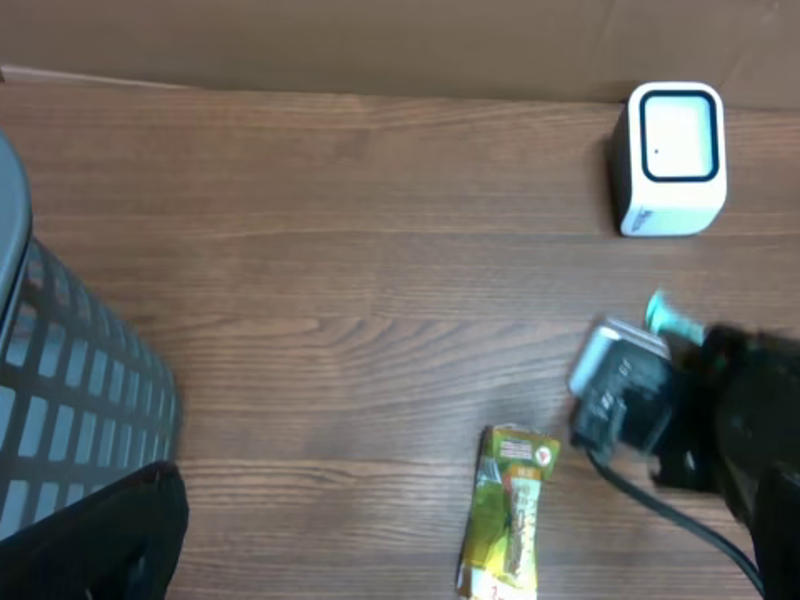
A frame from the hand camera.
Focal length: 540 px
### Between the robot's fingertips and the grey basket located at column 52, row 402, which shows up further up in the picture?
The grey basket located at column 52, row 402.

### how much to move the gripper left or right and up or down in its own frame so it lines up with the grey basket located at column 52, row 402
Left: 19.8 cm; down: 8.5 cm.

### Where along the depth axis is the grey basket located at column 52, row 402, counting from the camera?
25.9 cm.

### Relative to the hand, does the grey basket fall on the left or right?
Left.

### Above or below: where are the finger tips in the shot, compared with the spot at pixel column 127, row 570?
Above.

